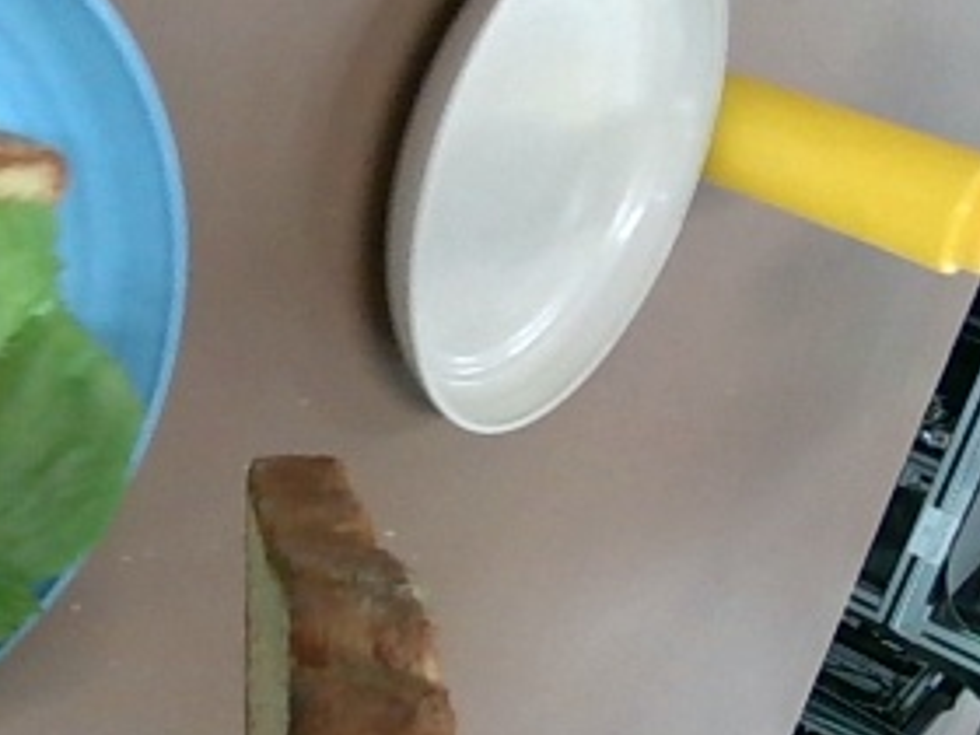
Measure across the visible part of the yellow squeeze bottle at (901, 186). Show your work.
True span ≈ 4.9 cm
Edges: (882, 245), (919, 132)
Apparent span = √((919 − 882)² + (245 − 132)²) = 119 px
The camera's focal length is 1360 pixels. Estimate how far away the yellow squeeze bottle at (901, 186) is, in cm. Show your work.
Distance = focal length × true span / apparent span = 1360 × 4.9 / 119 = 56.0 cm
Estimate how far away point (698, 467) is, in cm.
87.1
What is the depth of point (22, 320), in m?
0.294
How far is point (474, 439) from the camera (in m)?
0.589
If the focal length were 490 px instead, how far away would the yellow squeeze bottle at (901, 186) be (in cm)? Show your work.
Distance = focal length × true span / apparent span = 490 × 4.9 / 119 = 20.2 cm
